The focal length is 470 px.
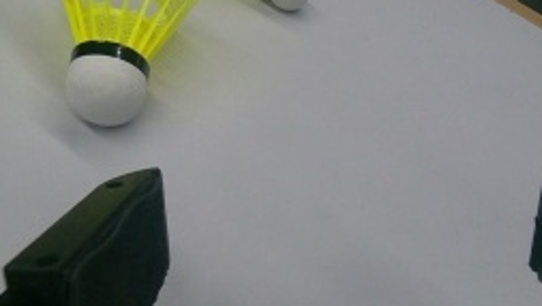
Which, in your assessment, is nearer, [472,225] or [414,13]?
[472,225]

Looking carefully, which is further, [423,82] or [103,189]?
[423,82]

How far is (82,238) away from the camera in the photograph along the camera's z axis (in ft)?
0.23

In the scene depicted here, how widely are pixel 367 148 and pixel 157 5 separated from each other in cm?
10.4

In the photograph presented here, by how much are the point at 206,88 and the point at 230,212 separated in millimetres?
66

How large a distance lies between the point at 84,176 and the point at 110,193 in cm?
8.2

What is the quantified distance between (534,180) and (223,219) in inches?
6.28

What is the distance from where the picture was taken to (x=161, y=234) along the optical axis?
0.09 metres

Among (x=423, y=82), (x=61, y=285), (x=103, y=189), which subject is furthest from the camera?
(x=423, y=82)

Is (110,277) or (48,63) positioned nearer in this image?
(110,277)

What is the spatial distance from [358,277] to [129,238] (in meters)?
0.10

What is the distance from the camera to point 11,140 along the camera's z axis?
0.536ft

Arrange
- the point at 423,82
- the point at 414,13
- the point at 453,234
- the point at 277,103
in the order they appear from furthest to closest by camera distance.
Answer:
the point at 414,13 → the point at 423,82 → the point at 277,103 → the point at 453,234

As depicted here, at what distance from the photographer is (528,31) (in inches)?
13.94

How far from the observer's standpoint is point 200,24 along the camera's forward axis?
23.9cm

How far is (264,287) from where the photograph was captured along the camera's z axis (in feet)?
0.48

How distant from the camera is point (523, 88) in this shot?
0.28 meters

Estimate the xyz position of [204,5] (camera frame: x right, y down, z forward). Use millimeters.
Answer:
(-34, -78, 252)

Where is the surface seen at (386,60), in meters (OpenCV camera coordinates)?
(0.067, -0.053, 0.263)

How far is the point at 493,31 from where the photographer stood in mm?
332

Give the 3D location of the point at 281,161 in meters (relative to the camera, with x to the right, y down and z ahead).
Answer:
(0.005, 0.003, 0.188)

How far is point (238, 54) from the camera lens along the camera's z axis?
23.0cm
